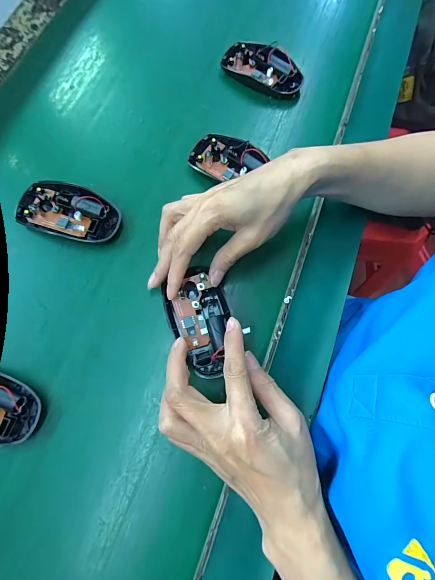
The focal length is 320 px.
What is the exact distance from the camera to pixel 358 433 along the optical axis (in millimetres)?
193

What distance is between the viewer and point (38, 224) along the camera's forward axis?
0.326 meters

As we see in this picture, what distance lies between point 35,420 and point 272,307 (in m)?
0.243

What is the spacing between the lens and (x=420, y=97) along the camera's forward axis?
0.721 meters

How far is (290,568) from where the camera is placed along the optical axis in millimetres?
214

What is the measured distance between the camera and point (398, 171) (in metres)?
0.277

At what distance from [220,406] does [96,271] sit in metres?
0.187

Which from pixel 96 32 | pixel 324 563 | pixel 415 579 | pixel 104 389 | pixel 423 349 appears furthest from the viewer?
pixel 96 32

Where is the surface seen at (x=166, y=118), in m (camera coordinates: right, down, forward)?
(-0.061, -0.206, 0.380)

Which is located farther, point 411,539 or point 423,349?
point 423,349

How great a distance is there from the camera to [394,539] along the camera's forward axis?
154mm

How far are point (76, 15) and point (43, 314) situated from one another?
0.427m

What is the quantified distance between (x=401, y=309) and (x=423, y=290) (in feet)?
0.059

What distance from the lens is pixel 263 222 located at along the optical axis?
0.264 m

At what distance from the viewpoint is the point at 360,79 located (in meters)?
0.411

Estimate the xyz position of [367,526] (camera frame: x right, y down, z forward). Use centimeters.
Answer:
(8.0, 12.7, 17.0)

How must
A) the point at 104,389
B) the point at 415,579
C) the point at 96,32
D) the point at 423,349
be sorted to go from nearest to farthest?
the point at 415,579 → the point at 423,349 → the point at 104,389 → the point at 96,32

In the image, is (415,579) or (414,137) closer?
(415,579)

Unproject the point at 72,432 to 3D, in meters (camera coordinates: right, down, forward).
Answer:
(-0.128, 0.125, 0.277)

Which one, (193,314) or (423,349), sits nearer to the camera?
(423,349)

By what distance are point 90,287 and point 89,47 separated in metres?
0.323

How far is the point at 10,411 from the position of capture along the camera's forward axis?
0.268 m

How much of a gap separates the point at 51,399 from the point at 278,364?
0.209m
